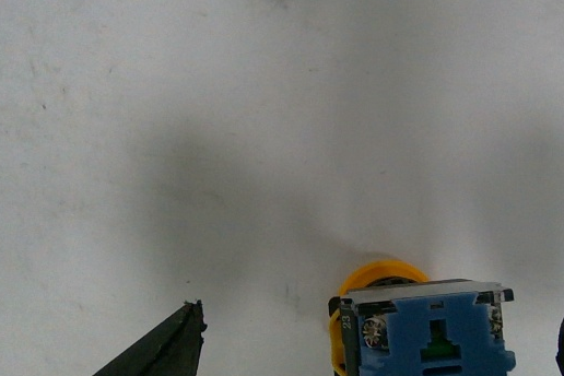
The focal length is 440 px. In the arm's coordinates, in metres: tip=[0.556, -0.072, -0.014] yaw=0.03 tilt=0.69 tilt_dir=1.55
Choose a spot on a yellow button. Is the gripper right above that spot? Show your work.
Yellow button: pixel (435, 366)
Where the gripper would land: (375, 307)
Offset right in the picture ≈ 0.010 m
Offset up in the picture ≈ -0.010 m
Picture right, in the arm's axes = (cos(yaw), sin(yaw)) = (cos(0.03), sin(0.03)) = (1.000, 0.030)
Picture up, in the arm's axes = (-sin(yaw), cos(yaw)) = (-0.030, 1.000)
Move = offset right × picture right + offset up × picture up = 0.010 × (1.000, 0.030) + (-0.010) × (-0.030, 1.000) = (0.010, -0.010) m
Target = tip + move = (0.556, -0.072) + (0.010, -0.010) = (0.566, -0.082) m
Length of the move = √(0.010² + (-0.010)²) = 0.014 m
Lined up (within 0.02 m)? 0.014 < 0.02, so yes
